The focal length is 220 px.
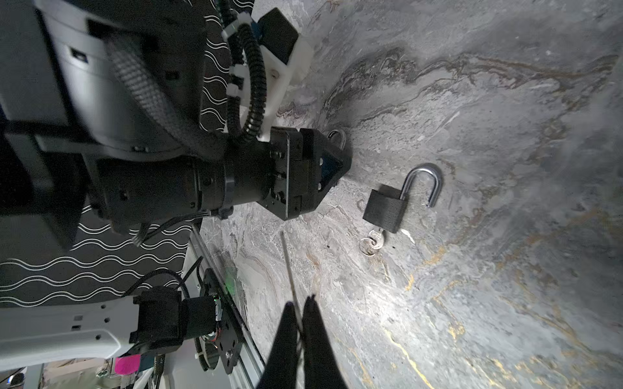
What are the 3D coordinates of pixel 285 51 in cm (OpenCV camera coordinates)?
(-1.2, -10.2, 17.2)

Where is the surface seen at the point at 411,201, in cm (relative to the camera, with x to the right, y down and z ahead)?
(9.5, 1.0, 18.6)

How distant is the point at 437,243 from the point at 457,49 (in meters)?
0.146

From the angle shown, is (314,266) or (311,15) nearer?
(314,266)

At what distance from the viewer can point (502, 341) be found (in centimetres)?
13.3

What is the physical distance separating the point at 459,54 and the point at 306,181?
6.07 inches

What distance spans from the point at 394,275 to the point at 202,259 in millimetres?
487

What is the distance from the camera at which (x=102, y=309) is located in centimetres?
29.1

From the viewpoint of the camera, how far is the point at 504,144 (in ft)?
0.476

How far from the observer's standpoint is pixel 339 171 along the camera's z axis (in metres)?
0.227

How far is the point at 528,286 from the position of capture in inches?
5.03

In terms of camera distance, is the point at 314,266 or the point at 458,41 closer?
the point at 458,41

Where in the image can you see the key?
(368, 241)

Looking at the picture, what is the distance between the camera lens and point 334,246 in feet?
0.790

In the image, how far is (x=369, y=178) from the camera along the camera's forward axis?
0.722 feet

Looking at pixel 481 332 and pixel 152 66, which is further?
pixel 481 332

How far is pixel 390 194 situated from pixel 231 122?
0.149 metres

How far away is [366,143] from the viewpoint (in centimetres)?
22.8
